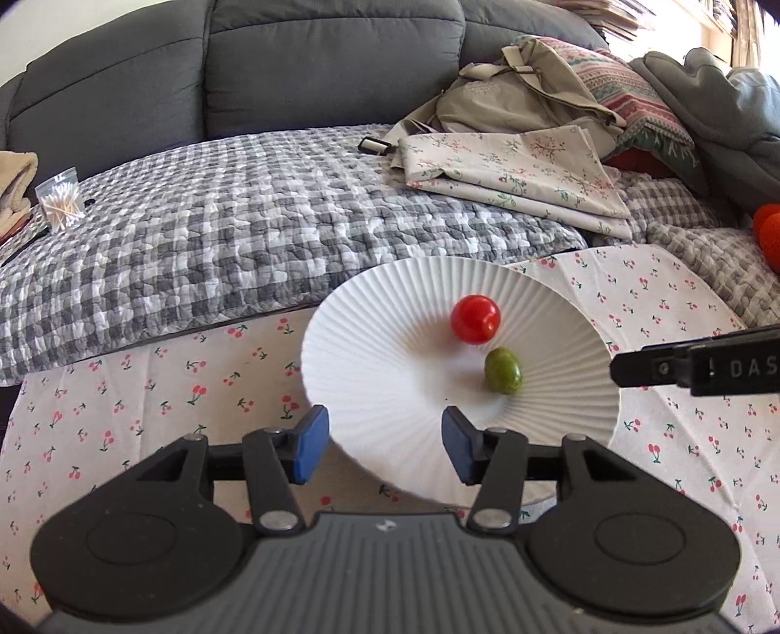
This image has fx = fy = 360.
With respect to the cherry-print cloth @ 87,419, the white ribbed plate @ 383,360 is positioned to the right in the frame.
Taking the red tomato @ 475,318 as reference, the cherry-print cloth @ 87,419 appears on the left side in the photo.
In image terms, the vertical direction the cherry-print cloth @ 87,419 must move to reach the red tomato @ 475,318 is up.
